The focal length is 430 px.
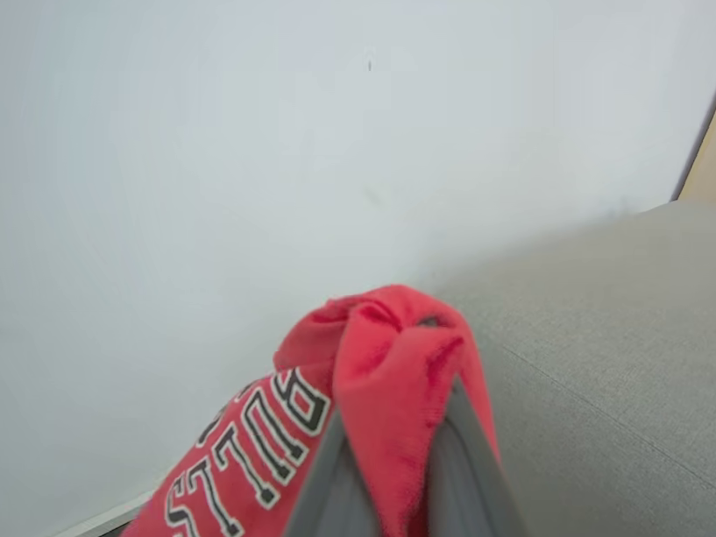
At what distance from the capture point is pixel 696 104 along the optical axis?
1.266 meters

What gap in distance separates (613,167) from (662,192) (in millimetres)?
519

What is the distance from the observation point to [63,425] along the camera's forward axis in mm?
481

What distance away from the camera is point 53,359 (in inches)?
17.63

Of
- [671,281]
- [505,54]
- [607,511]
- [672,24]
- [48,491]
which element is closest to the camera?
[607,511]

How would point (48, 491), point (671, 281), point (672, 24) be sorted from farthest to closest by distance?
point (672, 24), point (671, 281), point (48, 491)

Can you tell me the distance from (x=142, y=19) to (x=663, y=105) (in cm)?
127.1

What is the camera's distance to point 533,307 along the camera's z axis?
551mm

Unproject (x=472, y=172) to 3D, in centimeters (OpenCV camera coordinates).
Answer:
(19.8, -16.7, 73.8)

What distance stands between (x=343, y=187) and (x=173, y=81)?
0.238 meters

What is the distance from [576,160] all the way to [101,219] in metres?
0.917

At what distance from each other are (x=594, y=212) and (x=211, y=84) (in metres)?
1.045

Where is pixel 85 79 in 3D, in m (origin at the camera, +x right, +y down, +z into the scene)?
(-0.227, -0.158, 0.374)

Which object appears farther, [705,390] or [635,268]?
[635,268]

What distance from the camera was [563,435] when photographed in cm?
44.1

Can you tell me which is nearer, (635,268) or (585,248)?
(635,268)

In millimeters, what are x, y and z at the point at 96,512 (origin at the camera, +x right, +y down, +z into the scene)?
(-343, 319, 553)

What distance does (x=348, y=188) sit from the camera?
0.590 metres

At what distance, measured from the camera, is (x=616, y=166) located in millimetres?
1085

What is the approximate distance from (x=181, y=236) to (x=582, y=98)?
0.803 meters

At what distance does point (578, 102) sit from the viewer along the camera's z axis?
842 mm

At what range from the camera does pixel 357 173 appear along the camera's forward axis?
0.589 metres

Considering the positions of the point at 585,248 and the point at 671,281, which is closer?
the point at 671,281
